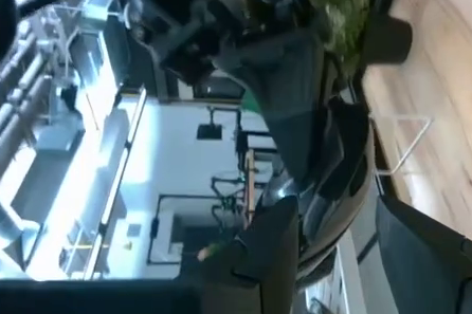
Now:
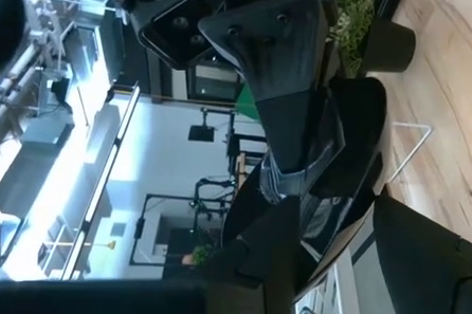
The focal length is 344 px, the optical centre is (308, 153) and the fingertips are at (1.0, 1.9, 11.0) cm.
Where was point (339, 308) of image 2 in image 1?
[345, 300]
